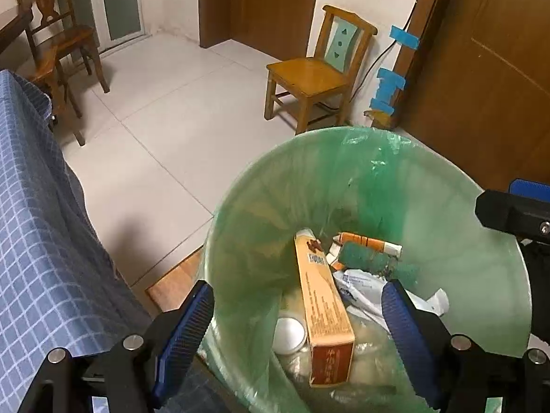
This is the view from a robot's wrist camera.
<question>To protect a centred gripper from the slim orange-and-white tube, on which side should a bumper pad go, left or right?</question>
<answer>right</answer>
<question>Does the slim orange-and-white tube come before or after the image centre in a right-to-left scan?</question>
<answer>before</answer>
